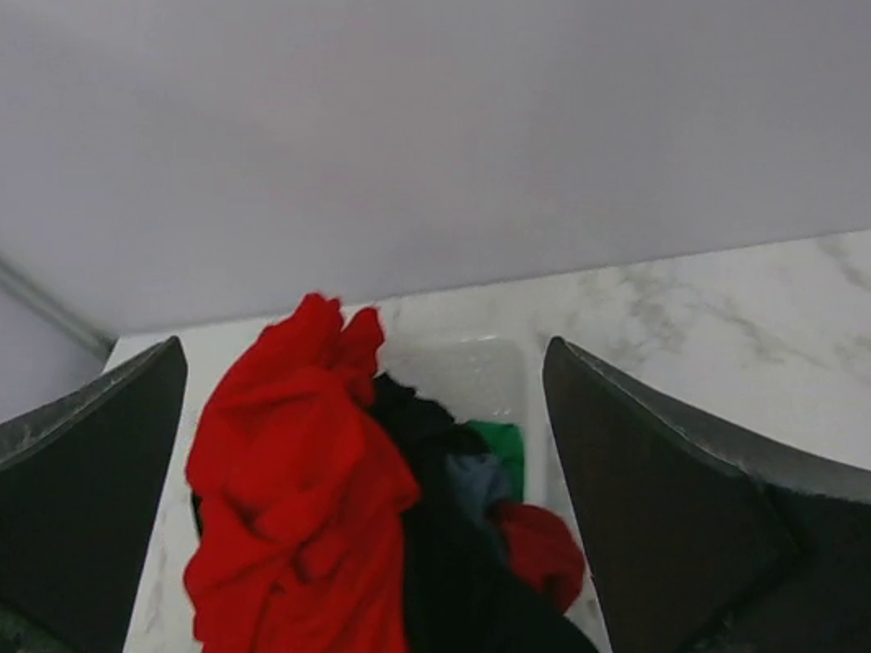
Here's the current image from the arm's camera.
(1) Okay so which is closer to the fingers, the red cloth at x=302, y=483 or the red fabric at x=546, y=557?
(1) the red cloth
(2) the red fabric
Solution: (1) the red cloth
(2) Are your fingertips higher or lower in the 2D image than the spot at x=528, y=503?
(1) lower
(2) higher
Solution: (2) higher
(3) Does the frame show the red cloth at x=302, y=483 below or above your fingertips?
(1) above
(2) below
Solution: (2) below
